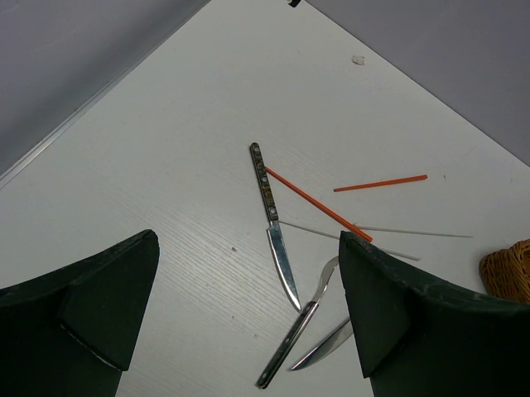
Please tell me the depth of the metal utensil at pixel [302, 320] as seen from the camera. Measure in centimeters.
40.0

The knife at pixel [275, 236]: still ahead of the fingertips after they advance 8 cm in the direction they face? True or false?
true

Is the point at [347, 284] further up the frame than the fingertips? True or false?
false

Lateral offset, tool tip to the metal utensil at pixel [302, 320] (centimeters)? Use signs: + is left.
-5.9

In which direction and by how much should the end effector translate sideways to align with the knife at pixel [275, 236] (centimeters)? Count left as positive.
-2.6

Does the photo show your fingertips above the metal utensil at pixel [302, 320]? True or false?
true

